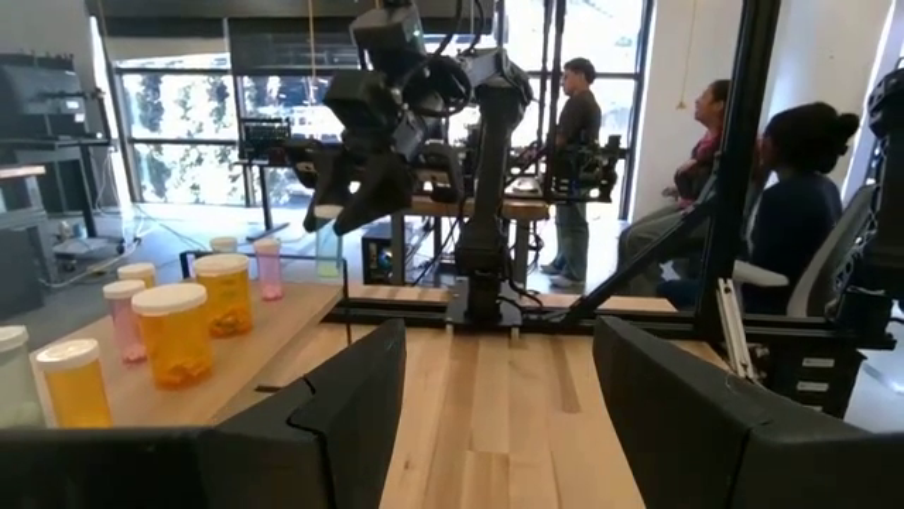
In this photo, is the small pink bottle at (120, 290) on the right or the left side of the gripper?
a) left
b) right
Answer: a
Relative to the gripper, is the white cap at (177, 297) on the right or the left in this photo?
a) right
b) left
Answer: b
